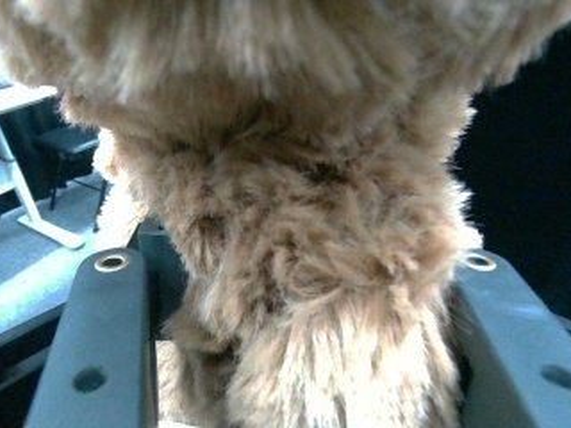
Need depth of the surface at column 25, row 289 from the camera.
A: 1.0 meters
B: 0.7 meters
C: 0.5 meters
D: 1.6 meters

D

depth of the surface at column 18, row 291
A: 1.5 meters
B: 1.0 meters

A

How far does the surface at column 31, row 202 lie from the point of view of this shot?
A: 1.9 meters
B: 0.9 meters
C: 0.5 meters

A

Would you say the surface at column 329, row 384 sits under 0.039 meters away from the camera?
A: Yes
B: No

B

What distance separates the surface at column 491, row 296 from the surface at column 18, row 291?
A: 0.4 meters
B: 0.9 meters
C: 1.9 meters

C

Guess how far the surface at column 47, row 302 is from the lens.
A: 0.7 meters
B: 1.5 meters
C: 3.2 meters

B

